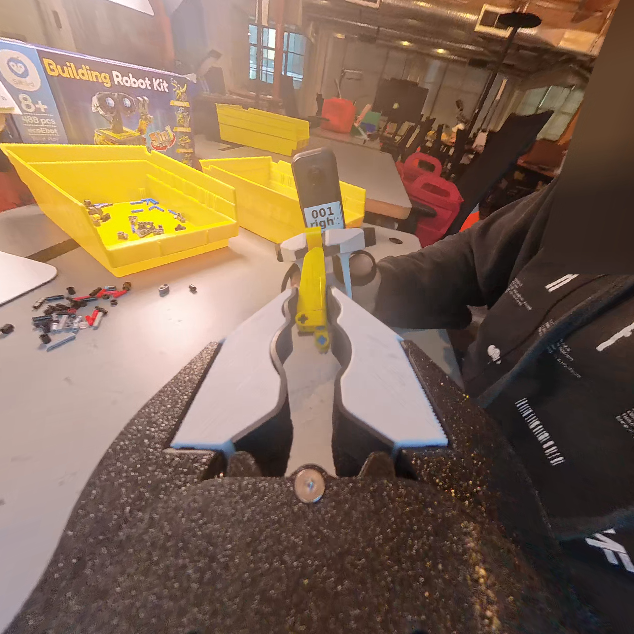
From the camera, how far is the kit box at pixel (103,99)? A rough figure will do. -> 48 cm
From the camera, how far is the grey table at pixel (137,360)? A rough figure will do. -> 28 cm
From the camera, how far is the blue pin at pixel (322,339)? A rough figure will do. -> 13 cm
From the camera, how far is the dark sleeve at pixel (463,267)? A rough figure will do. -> 38 cm
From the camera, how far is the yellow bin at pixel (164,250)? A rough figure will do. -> 38 cm
